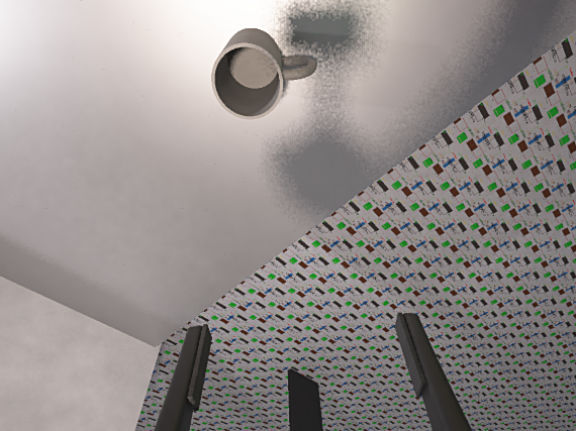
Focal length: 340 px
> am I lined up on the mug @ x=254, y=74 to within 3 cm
no
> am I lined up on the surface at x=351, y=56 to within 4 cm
no
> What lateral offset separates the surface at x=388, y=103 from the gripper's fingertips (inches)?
right: 5.2 in
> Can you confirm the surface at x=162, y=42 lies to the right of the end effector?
no
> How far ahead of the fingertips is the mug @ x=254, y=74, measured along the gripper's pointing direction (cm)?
37.6 cm
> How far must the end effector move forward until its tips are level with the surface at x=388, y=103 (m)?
0.383 m
